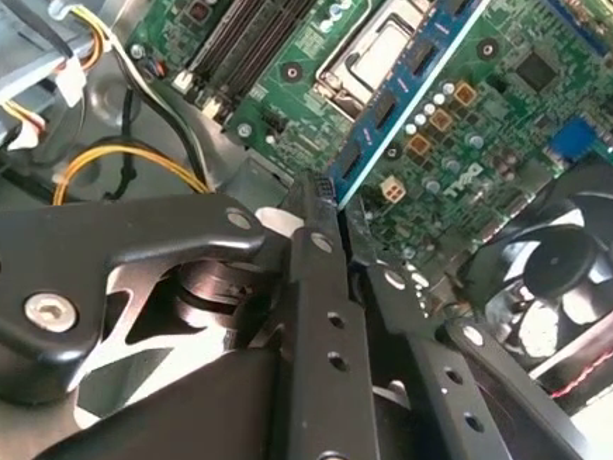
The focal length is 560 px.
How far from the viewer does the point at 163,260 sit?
98 mm

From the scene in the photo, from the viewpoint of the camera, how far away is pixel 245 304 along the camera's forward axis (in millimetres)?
116

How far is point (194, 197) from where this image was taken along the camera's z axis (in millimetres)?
115

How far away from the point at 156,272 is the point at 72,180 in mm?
284

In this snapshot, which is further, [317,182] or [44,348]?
[317,182]

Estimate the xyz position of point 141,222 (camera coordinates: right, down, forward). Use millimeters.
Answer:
(-30, -1, 99)

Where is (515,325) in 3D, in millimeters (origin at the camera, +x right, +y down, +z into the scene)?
(97, 45, 263)

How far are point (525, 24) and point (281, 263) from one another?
0.805ft

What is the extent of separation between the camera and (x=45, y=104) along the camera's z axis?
30.8cm

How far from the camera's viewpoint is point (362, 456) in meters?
0.070

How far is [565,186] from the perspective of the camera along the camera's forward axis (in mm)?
284

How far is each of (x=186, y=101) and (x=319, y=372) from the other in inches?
10.58

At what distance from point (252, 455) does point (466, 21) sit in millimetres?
121

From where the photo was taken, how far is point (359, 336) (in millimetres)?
95

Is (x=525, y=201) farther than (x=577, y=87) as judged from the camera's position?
Yes

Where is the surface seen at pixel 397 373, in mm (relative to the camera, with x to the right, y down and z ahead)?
(16, 26, 101)

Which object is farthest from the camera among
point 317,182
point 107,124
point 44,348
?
point 107,124

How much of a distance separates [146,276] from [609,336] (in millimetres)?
190

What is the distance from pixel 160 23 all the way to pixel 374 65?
0.117 meters

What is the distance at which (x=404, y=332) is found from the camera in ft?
0.344

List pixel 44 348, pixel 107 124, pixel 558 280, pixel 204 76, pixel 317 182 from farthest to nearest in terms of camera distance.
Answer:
pixel 107 124 > pixel 204 76 > pixel 558 280 > pixel 317 182 > pixel 44 348

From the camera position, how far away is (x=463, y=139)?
13.01 inches

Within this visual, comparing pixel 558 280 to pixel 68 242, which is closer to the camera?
pixel 68 242
